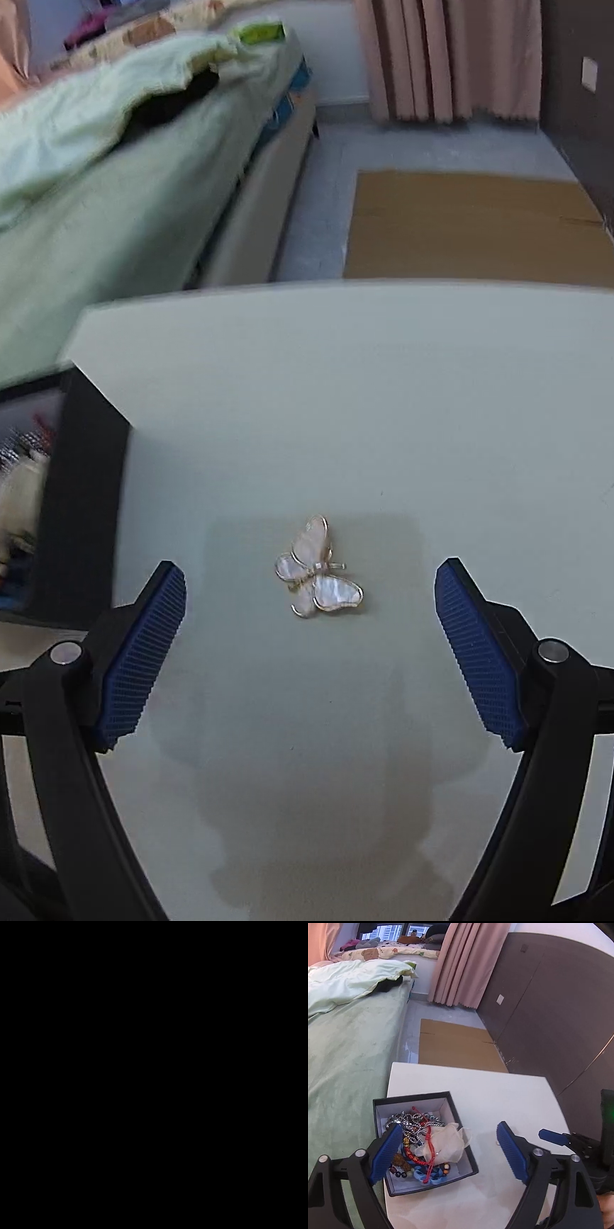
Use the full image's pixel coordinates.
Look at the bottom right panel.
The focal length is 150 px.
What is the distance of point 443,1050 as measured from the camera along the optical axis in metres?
1.055

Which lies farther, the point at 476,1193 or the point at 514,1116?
the point at 514,1116

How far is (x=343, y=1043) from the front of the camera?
264mm

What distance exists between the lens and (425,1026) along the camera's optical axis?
1.196m

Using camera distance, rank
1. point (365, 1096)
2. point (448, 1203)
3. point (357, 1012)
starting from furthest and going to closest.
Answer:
point (357, 1012)
point (365, 1096)
point (448, 1203)

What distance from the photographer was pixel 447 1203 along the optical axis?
0.147 metres

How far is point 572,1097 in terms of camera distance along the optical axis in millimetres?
595

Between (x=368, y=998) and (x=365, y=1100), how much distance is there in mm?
484

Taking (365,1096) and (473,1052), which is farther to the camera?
(473,1052)

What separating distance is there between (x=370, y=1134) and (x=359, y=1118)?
33mm

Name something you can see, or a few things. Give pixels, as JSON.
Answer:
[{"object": "open black box", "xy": [463, 1149]}]

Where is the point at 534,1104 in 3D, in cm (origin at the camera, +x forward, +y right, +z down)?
(33.4, 18.9, 7.0)

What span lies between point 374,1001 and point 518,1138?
24.23 inches

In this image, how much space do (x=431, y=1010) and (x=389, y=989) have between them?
3.075 feet

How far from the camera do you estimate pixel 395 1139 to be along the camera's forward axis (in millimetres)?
87

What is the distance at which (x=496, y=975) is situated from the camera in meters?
1.280

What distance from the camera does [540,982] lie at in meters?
0.772

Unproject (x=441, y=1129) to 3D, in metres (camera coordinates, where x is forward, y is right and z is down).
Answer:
(0.183, -0.026, 0.071)
